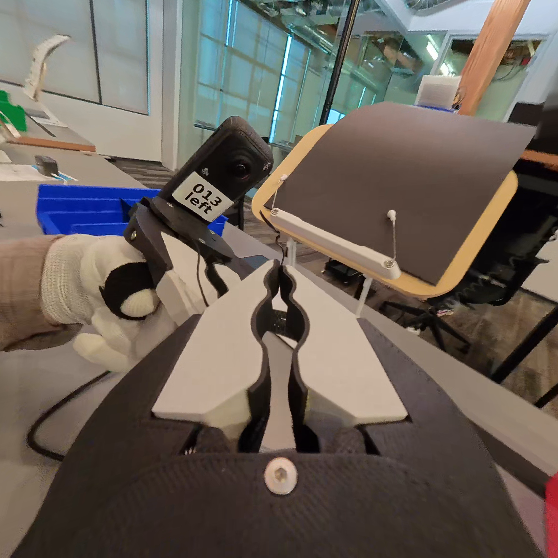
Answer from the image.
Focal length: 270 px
Now find how far pixel column 135, row 51 is from pixel column 432, row 314. Report lengths in feet.
=> 18.1 feet
Estimate the camera's range to pixel column 432, row 314. Report lengths in feet.
=> 5.9 feet
For this image, determine the depth of pixel column 42, row 408. Report lengths in feet.
=> 0.8 feet
What's the z-distance of pixel column 72, row 411 from the camera? Report lengths in feet.
=> 0.9 feet
Tell me the distance between pixel column 519, row 341 and pixel column 357, row 374. Report lengths in feet.
=> 10.0 feet
Which one's further back, pixel column 357, row 374 or pixel column 135, row 51?
=> pixel column 135, row 51
distance from camera to pixel column 519, row 341? Report lengths in feet.
=> 7.5 feet
How far is pixel column 484, row 42 away from pixel column 72, row 411? Report lengths in feet.
=> 9.8 feet
